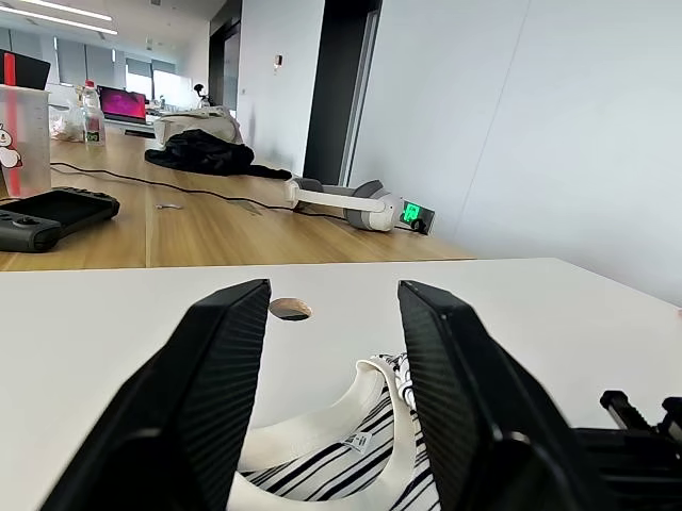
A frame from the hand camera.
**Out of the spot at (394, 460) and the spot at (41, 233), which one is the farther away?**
the spot at (41, 233)

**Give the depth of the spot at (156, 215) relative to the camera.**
0.575 metres

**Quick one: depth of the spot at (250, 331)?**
0.085 metres

